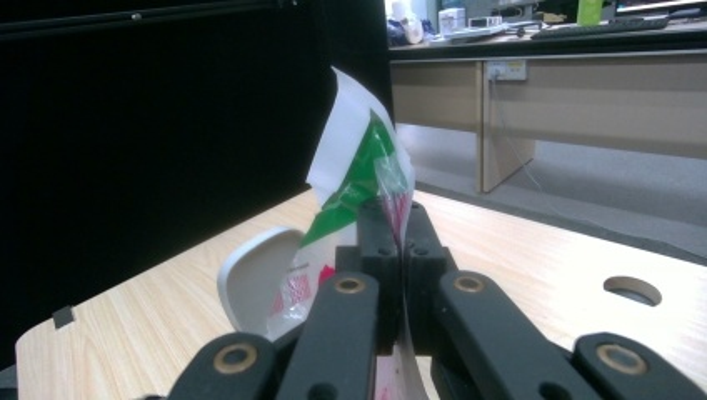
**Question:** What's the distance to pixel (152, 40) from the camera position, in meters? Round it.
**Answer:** 0.82

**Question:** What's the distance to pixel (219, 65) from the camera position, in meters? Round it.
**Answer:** 0.94

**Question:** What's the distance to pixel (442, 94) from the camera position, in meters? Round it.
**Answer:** 1.90

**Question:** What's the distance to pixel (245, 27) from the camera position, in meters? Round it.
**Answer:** 0.97

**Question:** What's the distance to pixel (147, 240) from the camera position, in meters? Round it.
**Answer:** 0.91

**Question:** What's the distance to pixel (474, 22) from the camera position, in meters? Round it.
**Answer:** 2.10

